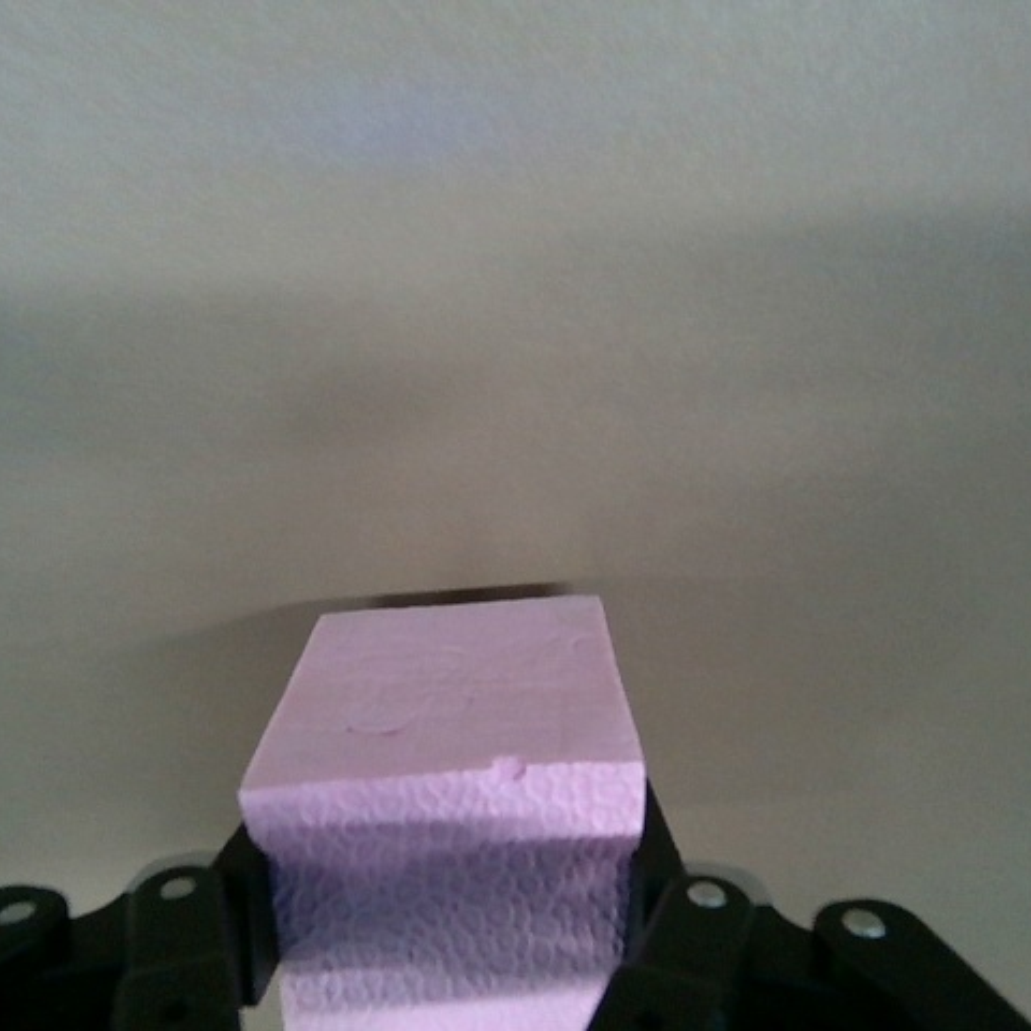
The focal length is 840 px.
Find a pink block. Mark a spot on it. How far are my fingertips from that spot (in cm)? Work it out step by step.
Where the fingertips would meet: at (463, 839), depth ≈ 16.4 cm
Pink block: at (445, 785), depth ≈ 11.9 cm
Ahead = object depth − fingertip depth = 11.9 − 16.4 = -4.5 cm
Right of the fingertips ≈ 0.0 cm
Down from the fingertips ≈ -2.5 cm
Distance = √(ahead² + right² + down²) = √((-4.5)² + 0.0² + (-2.5)²) = 5.1 cm
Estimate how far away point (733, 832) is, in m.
0.218
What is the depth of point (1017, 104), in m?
0.150
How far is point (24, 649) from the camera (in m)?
0.188
